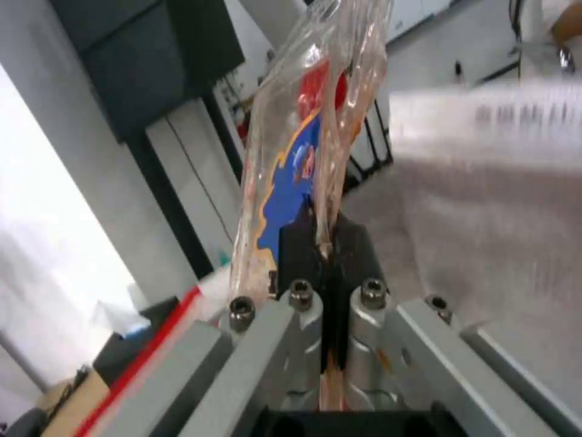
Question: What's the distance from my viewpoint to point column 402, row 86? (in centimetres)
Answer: 288.7cm

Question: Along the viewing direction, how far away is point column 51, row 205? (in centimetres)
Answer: 71.7cm

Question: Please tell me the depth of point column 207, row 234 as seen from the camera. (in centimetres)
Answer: 112.0cm

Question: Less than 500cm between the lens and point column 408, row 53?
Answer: Yes

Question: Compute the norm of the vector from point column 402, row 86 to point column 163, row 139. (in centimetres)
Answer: 254.5cm

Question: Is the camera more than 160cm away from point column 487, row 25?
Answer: Yes

